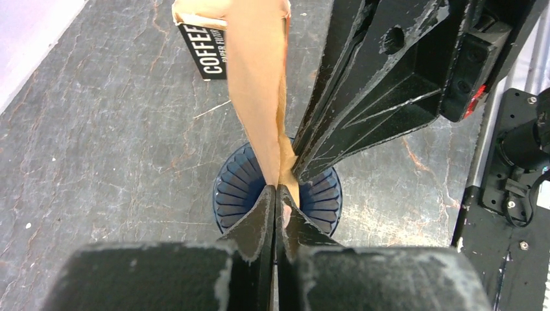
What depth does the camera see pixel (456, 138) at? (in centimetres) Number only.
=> 42
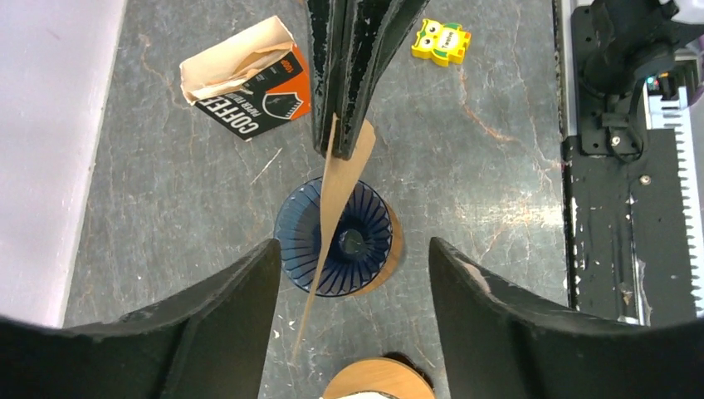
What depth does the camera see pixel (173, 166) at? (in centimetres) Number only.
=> 55
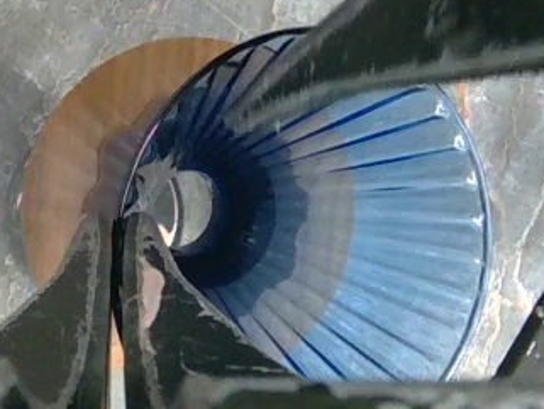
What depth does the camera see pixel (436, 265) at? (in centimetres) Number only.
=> 19
